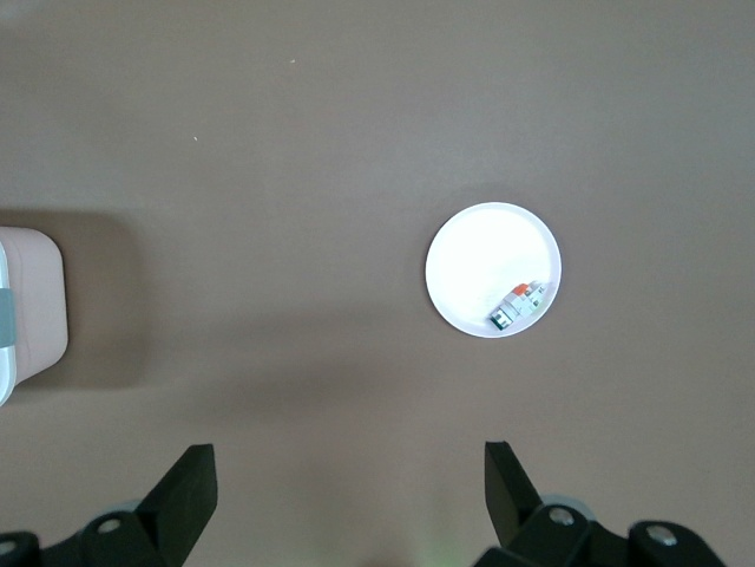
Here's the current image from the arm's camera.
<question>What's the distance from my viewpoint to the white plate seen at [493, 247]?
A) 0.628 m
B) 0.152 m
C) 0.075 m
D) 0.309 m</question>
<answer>A</answer>
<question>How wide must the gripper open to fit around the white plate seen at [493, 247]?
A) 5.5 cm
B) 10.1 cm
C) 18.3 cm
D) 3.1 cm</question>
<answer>C</answer>
